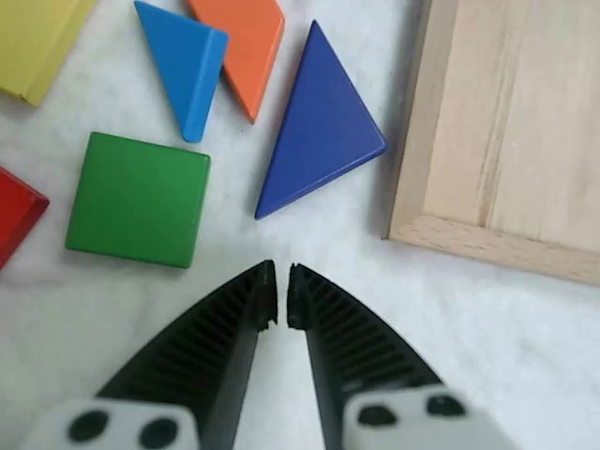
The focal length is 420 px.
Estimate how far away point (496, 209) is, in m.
0.164
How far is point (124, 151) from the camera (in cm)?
14.4
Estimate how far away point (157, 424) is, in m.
0.074
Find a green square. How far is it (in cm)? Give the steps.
Location: (141, 191)
Edges: (78, 189), (200, 213)
Size in the image = √((200 − 78)² + (213 − 189)²) = 124 px
True size ≈ 4.1 cm
Depth = focal length × true size ÷ size in the image = 420 × 4.1 ÷ 124 = 13.9 cm
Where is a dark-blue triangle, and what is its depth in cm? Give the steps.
Location: (330, 135)
Edges: (283, 119), (384, 149)
Size in the image = √((384 − 283)² + (149 − 119)²) = 105 px
True size ≈ 3.8 cm
Depth = focal length × true size ÷ size in the image = 420 × 3.8 ÷ 105 = 15.2 cm
